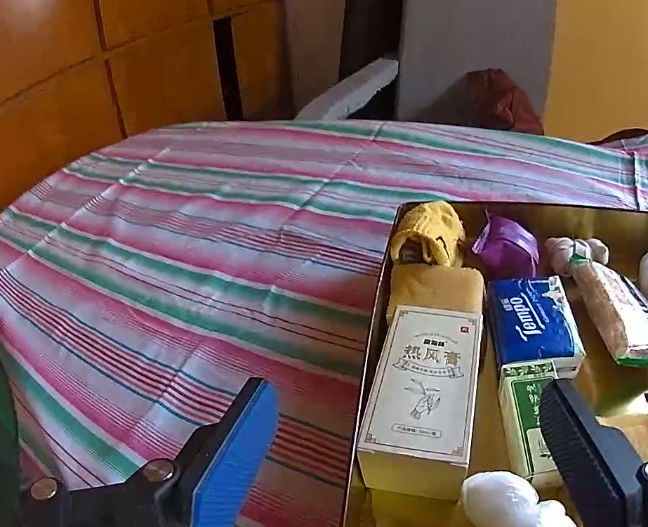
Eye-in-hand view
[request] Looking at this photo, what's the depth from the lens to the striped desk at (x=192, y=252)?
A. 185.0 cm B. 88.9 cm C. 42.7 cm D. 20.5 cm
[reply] C
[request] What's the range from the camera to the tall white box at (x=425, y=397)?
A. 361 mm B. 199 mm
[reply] B
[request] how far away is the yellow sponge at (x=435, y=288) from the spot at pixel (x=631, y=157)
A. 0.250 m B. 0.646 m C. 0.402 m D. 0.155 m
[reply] C
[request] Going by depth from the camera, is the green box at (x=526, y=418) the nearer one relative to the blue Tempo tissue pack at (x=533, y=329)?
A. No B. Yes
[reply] B
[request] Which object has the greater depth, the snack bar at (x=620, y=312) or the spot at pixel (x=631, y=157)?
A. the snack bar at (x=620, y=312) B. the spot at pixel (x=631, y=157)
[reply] B
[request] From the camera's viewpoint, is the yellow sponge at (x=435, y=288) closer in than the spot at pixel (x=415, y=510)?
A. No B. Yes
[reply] A
